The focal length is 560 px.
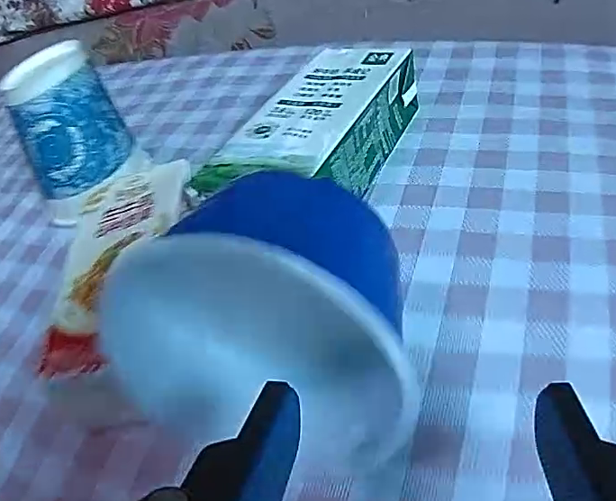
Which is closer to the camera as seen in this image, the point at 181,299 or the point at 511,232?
the point at 181,299

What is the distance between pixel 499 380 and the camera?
0.529 ft

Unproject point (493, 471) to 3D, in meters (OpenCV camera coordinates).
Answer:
(0.050, 0.063, 0.140)

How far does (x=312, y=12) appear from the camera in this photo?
43.4cm

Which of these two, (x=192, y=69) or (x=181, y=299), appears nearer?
(x=181, y=299)

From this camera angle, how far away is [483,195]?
226mm

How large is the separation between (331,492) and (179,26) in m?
0.462

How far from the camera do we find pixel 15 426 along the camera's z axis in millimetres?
196

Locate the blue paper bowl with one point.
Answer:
[265,300]

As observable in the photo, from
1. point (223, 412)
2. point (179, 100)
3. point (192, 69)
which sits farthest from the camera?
point (192, 69)

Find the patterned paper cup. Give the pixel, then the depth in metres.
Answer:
[71,138], 0.264 metres

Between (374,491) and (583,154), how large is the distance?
0.585ft

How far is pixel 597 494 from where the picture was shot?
0.072 meters

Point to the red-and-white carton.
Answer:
(98, 264)

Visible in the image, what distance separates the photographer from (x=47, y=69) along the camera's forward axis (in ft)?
0.833

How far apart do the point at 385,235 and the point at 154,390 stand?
0.075 meters

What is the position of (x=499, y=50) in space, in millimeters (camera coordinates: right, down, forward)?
(119, -129, 323)

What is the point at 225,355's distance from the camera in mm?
139

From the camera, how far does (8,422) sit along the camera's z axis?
0.654 ft

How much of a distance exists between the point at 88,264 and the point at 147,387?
0.086 m
